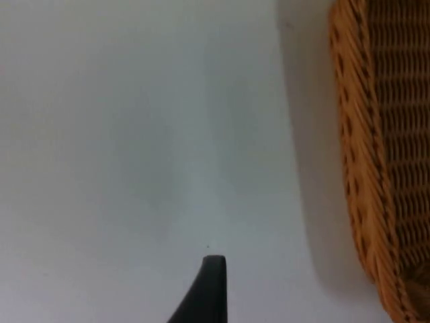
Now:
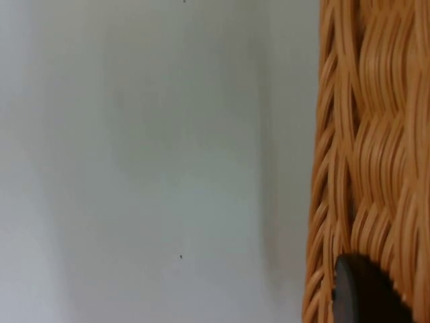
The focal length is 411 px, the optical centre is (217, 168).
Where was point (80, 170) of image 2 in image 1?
[132, 177]
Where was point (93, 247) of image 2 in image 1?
[141, 234]
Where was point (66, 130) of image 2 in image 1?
[123, 149]
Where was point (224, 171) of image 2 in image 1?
[240, 181]
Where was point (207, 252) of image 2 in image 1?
[229, 245]
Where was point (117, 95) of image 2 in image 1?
[159, 125]
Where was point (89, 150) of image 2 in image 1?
[139, 163]
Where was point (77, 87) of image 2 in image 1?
[132, 120]
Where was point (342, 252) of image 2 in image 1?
moved
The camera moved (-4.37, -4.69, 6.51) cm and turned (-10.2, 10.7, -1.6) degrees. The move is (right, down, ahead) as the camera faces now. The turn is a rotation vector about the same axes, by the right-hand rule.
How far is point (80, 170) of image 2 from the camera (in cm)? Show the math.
In image 1: (132, 177)
Lens distortion: small
With the camera's turn undone = (132, 177) rotated by (10.2, -10.7, 1.6) degrees = (47, 98)
Disparity in y = 98 - 170 = -72 px
Pixels from centre = 98 - 168 = -70 px
Depth = (focal length * move down - pixels from centre * move ahead) / disparity = (411 * (-4.69) - (-70) * 6.51) / (-72) = (-1927.59 - (-455.7)) / (-72) = -1471.89 / (-72) = 20.4 cm
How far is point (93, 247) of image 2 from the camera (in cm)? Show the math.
In image 1: (141, 234)
Lens distortion: small
With the camera's turn undone = (141, 234) rotated by (10.2, -10.7, 1.6) degrees = (58, 158)
Disparity in y = 158 - 247 = -89 px
Pixels from centre = 158 - 168 = -10 px
Depth = (focal length * move down - pixels from centre * move ahead) / disparity = (411 * (-4.69) - (-10) * 6.51) / (-89) = (-1927.59 - (-65.1)) / (-89) = -1862.49 / (-89) = 20.9 cm
